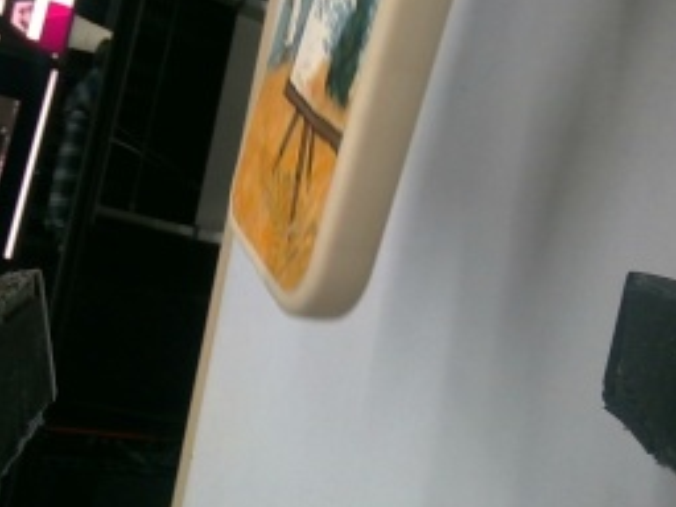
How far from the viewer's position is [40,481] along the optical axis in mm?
1185

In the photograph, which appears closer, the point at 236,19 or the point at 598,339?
the point at 598,339

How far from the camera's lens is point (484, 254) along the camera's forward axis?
202mm

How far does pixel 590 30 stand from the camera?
0.185 meters

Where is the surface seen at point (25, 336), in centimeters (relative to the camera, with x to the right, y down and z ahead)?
(-4.6, 1.2, 8.1)

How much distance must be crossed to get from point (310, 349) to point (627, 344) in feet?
0.717

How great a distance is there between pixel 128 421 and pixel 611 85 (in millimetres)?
1417

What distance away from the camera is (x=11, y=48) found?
4.655 feet

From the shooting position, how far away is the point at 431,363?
214mm

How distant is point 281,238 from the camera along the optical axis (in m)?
0.126

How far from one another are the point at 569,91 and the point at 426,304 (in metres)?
0.088

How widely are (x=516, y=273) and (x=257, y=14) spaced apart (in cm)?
188.9

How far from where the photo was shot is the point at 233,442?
0.355 metres

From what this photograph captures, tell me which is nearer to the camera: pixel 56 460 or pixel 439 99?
pixel 439 99

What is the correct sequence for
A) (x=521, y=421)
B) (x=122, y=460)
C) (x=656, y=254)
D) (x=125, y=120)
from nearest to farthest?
(x=656, y=254) → (x=521, y=421) → (x=122, y=460) → (x=125, y=120)

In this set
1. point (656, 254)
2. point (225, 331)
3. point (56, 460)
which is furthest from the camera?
point (56, 460)

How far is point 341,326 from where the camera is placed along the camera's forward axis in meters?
0.274

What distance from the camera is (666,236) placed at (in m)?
0.150

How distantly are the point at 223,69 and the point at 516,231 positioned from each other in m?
1.828

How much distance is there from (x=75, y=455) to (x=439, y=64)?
1.328 meters

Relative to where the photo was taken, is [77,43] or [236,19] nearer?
[77,43]

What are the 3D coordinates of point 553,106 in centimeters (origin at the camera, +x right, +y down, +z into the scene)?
(6.8, -4.7, 19.1)

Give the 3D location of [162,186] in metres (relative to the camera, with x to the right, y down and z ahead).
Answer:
(-0.552, -0.211, 1.751)
